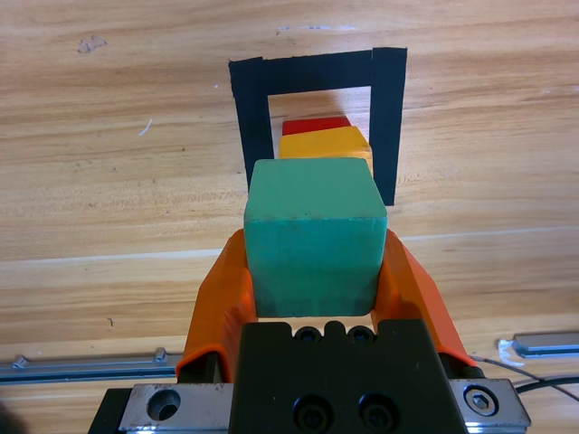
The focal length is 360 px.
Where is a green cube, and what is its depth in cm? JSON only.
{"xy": [315, 235], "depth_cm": 10.1}
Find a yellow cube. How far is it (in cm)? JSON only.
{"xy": [325, 142], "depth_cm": 16.6}
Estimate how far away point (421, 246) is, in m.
0.270
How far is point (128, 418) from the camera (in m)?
0.071
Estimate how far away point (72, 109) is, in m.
0.218
